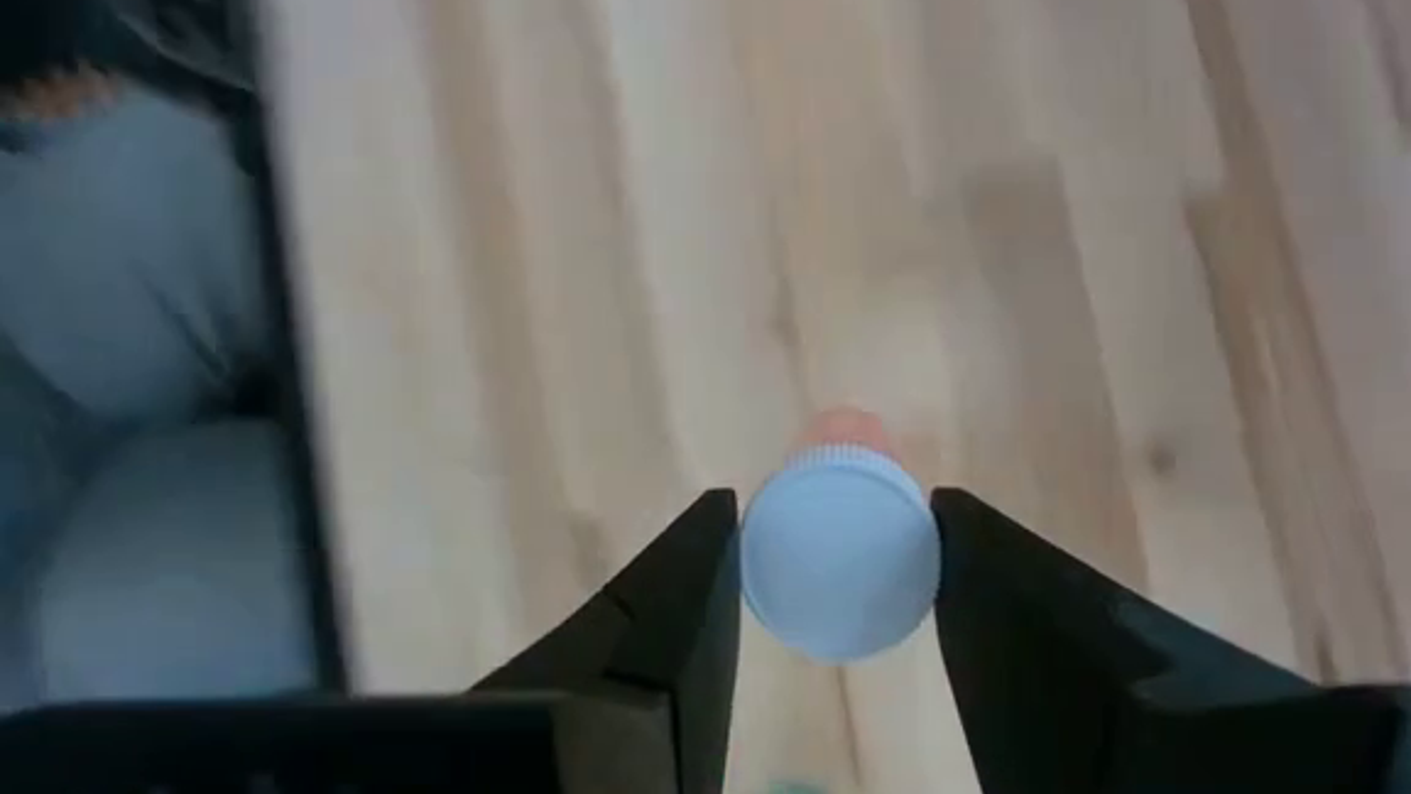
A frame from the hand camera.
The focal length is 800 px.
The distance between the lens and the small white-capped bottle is 9.9 centimetres.
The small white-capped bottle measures 2.6 centimetres across.
